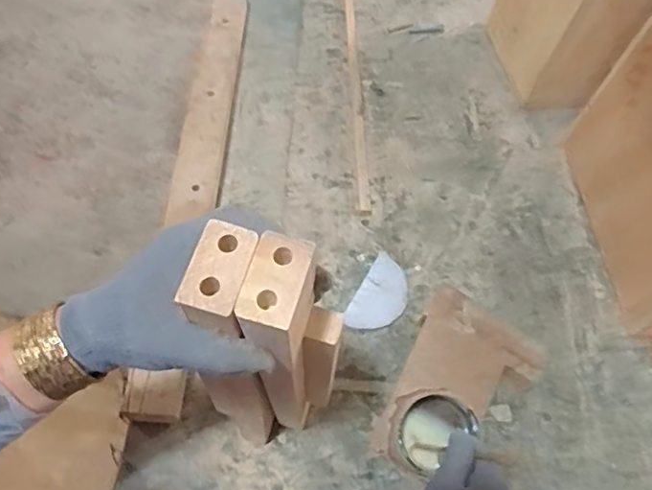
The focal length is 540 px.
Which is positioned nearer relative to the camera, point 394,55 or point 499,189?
point 499,189

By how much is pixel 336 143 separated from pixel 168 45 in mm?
1468

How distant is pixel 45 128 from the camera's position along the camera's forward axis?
177.6cm

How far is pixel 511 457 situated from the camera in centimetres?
60.4

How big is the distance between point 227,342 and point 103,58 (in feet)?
6.742

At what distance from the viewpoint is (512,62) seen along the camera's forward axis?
0.916 metres

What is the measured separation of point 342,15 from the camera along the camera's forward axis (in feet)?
3.113

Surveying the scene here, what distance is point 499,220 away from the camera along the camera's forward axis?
771mm

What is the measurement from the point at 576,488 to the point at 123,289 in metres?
0.544

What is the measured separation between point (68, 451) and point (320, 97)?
100.7 cm

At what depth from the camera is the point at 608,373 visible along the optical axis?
674 mm

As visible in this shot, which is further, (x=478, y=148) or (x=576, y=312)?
(x=478, y=148)

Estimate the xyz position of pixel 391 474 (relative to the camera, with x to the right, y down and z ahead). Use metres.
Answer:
(0.068, 0.244, 0.581)

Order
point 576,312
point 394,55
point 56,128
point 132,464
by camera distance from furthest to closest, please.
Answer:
point 56,128
point 394,55
point 576,312
point 132,464

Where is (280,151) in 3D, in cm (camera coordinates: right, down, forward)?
(-6.9, -13.9, 79.5)

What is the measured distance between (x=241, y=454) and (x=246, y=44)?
24.94 inches

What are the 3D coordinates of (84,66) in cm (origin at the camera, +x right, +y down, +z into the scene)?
(-91.3, -67.2, 198.5)

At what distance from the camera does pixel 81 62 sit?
78.32 inches

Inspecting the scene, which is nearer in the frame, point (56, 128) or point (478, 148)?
point (478, 148)

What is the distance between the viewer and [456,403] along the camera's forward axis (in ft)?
1.873

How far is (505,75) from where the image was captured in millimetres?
944

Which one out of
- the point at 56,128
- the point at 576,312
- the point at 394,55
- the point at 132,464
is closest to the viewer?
the point at 132,464

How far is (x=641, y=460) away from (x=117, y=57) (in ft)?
6.668
